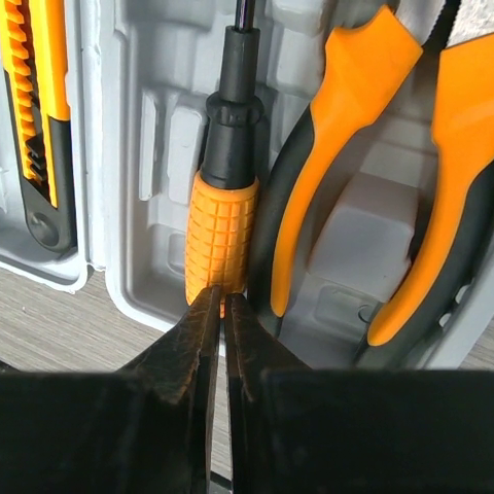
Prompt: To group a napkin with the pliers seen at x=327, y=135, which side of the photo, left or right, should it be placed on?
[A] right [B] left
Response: [A] right

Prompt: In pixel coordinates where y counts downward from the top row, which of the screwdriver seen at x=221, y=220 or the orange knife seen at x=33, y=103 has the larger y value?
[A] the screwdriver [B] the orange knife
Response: [A] the screwdriver

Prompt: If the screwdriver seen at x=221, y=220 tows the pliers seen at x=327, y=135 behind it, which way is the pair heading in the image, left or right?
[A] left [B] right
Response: [A] left

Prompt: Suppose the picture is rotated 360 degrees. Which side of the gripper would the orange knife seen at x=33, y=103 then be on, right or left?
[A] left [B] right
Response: [A] left

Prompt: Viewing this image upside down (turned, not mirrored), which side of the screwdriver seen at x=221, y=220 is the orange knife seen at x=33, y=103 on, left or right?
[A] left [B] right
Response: [B] right

